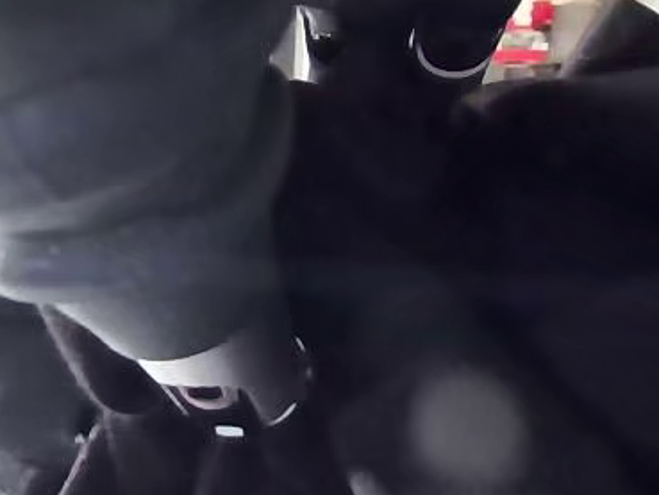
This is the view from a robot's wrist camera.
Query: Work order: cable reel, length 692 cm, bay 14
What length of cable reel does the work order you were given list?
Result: The work order lists a length of 692 cm.
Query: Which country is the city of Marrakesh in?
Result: Morocco
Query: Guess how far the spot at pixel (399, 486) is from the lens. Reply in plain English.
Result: About 9.3 centimetres.
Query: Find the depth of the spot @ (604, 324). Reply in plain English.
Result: Around 10.1 centimetres.
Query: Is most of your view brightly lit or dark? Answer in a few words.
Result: Mostly dark
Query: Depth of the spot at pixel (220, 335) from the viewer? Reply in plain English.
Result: 9.4 centimetres, roughly.
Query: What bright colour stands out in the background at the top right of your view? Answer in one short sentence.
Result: Red stands out there.
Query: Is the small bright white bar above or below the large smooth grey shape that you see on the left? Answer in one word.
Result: Below
